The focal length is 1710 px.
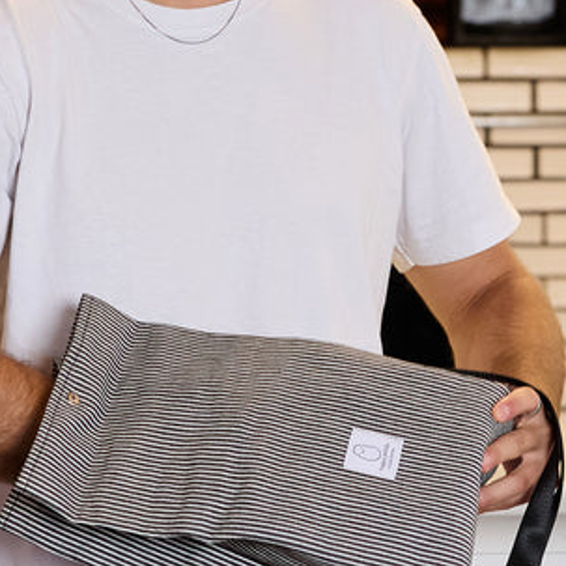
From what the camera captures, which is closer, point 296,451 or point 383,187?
point 296,451

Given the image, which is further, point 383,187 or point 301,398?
point 383,187

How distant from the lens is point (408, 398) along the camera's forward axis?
4.82 ft

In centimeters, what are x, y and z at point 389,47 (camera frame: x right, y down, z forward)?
(11, -24, 173)

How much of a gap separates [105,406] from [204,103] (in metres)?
0.32

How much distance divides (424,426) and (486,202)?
41 cm

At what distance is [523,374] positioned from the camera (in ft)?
5.50

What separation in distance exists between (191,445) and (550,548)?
3.36ft

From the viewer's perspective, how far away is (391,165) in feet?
5.64

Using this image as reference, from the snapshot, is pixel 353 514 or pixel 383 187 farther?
pixel 383 187

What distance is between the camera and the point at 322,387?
1.46 metres

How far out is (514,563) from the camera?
1.58 metres

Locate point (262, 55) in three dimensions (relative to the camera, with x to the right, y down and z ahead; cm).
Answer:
(-2, -22, 164)

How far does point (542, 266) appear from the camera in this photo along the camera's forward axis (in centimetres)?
515

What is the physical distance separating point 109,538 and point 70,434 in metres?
0.09

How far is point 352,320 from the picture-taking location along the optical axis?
165cm

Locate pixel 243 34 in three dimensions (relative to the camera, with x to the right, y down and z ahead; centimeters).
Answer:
(-4, -24, 164)

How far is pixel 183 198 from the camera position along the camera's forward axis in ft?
5.19

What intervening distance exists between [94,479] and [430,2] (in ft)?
14.2

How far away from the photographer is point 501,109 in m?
5.10

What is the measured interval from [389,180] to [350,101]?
9 centimetres
